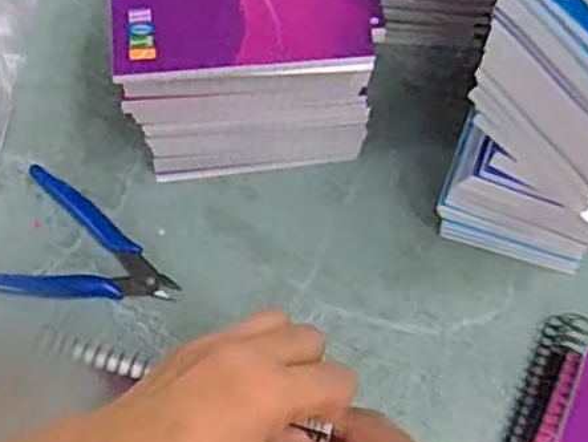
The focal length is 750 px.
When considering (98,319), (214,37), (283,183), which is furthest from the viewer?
(283,183)

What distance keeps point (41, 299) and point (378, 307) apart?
0.207m

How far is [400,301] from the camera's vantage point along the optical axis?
466 mm

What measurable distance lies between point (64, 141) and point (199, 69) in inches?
5.85

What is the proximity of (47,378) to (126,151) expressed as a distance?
0.518ft

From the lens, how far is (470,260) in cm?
48.2

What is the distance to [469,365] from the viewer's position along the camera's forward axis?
452 millimetres

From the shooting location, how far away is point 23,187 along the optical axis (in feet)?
1.539

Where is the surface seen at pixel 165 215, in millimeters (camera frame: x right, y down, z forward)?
(-82, -3, 473)

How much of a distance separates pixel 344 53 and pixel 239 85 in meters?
0.056

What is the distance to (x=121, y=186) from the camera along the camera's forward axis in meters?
0.481

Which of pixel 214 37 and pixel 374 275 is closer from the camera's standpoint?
pixel 214 37

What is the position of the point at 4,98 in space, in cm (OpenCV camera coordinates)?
(-18.7, -7.9, 47.5)

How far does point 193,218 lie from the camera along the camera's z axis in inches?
18.63

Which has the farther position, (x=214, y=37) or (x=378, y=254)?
(x=378, y=254)

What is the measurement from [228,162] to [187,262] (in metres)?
0.071

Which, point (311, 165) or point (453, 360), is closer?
point (453, 360)

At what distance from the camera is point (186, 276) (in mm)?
453

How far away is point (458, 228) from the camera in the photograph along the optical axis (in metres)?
0.483

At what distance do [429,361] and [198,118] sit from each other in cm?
19.6

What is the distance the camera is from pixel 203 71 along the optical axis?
38.6cm

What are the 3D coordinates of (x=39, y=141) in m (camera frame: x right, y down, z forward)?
(-0.168, -0.053, 0.485)

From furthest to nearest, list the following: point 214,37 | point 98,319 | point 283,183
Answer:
point 283,183 > point 98,319 > point 214,37
